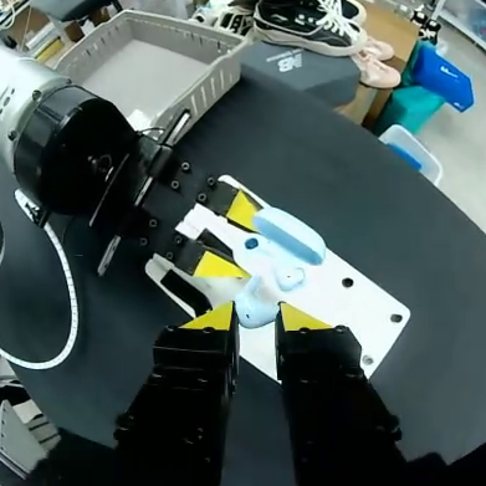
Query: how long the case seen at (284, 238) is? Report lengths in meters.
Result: 0.045m.
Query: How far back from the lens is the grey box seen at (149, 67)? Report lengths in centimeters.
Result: 42.2cm.
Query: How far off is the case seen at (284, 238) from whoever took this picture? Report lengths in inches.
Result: 5.8in.
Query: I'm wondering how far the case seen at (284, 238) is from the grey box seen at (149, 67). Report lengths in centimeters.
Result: 45.2cm.
